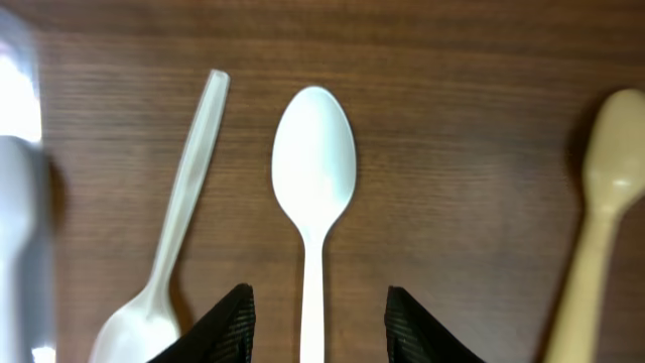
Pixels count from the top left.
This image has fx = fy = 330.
**Question:** For alignment with the yellowish spoon near (615,161), is a left correction of the hand required?
(1) No (2) Yes
**Answer:** (1) No

**Question:** What is the projected distance from the fingertips to the yellowish spoon near (615,161) along the approach direction?
(1) 7 cm (2) 3 cm
**Answer:** (1) 7 cm

**Question:** For the TCP to reach the white spoon near (314,152), what translation is needed in the TCP frame?
(1) 0 cm left / 2 cm down / 6 cm forward (2) 0 cm left / 2 cm up / 6 cm forward
**Answer:** (2) 0 cm left / 2 cm up / 6 cm forward

**Question:** For pointing straight at the yellowish spoon near (615,161), is the needed shift up or down in the camera frame?
(1) up (2) down
**Answer:** (1) up

